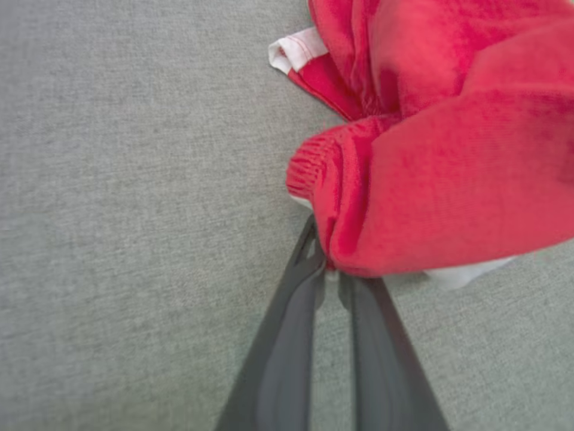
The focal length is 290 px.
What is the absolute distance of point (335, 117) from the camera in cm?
16.2

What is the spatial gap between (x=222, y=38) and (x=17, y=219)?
13.4 centimetres

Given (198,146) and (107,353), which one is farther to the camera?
(198,146)

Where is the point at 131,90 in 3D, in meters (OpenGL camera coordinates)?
(-0.076, 0.061, -0.148)

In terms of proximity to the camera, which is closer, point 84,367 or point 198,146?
point 84,367

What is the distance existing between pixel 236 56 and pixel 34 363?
0.540 feet

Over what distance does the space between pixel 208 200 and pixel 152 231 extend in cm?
2.5

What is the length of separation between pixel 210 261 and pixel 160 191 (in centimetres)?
3.8

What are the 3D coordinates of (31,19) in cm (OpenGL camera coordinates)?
(-13.5, 10.4, -15.8)

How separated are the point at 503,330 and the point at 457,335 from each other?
0.097ft

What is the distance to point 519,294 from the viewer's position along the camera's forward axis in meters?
0.14

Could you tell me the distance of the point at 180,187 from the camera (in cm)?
13.5

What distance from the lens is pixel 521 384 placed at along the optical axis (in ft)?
0.44

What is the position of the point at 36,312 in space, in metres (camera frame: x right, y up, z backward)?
(-0.089, -0.035, -0.112)

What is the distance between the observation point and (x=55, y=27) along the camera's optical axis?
0.16 meters

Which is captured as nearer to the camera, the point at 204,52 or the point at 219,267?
the point at 219,267

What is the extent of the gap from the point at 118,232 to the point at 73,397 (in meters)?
0.06

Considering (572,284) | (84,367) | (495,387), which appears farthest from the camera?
(572,284)

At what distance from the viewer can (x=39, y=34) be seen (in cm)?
15.4

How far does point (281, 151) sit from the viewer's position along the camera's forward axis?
0.15m

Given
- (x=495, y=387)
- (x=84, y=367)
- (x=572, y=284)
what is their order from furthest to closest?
1. (x=572, y=284)
2. (x=495, y=387)
3. (x=84, y=367)

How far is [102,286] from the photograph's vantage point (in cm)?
11.8

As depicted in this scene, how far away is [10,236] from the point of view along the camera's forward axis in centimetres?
11.9
